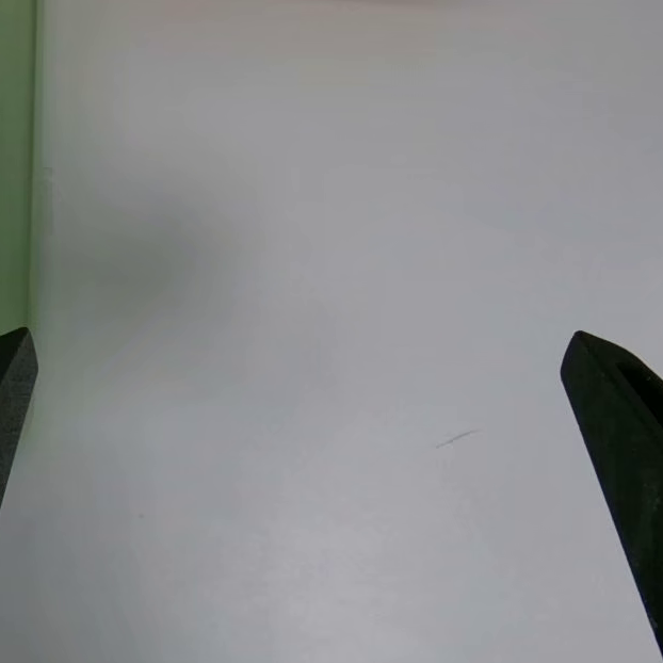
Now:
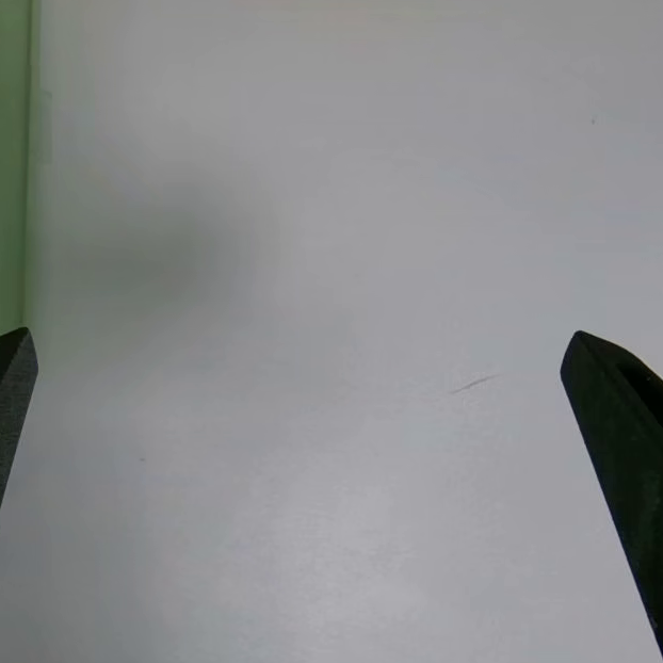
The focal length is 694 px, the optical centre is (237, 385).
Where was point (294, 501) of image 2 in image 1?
[289, 514]
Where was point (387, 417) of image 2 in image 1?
[380, 431]
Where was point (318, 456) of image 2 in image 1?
[312, 470]
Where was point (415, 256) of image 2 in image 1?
[407, 274]
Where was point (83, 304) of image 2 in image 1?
[82, 322]
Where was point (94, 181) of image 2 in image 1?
[92, 201]
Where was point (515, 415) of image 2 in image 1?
[504, 428]
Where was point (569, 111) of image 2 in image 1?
[557, 131]
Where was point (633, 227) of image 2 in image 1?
[619, 245]
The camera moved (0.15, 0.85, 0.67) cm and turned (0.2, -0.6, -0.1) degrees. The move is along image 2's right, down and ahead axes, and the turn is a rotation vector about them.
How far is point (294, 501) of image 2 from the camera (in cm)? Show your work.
In image 1: (289, 514)
Lens distortion: small
With the camera's turn undone = (289, 514) rotated by (-0.2, 0.6, 0.1) degrees = (296, 517)
Disparity in y = 517 − 501 = 16 px
Pixels from centre = 517 − 385 = 132 px
Depth = (focal length × move down − pixels from centre × move ahead) / disparity = (694 × 0.85 − 132 × 0.67) / 16 = (589.9 − 88.44) / 16 = 501.46 / 16 = 31.3 cm
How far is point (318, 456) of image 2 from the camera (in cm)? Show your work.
In image 1: (312, 470)
Lens distortion: small
With the camera's turn undone = (312, 470) rotated by (-0.2, 0.6, 0.1) degrees = (319, 473)
Disparity in y = 473 − 456 = 17 px
Pixels from centre = 473 − 385 = 88 px
Depth = (focal length × move down − pixels from centre × move ahead) / disparity = (694 × 0.85 − 88 × 0.67) / 17 = (589.9 − 58.96) / 17 = 530.94 / 17 = 31.2 cm
